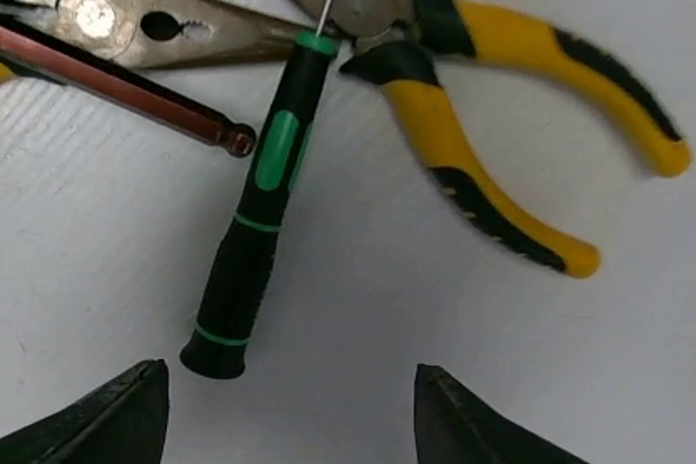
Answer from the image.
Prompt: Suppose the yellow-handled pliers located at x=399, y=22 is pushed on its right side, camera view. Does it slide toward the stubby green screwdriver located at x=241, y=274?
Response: Yes.

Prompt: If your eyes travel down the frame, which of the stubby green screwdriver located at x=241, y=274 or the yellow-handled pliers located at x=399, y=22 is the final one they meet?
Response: The stubby green screwdriver.

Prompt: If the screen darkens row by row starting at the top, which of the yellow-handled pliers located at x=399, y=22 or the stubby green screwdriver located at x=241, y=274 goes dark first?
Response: The yellow-handled pliers.

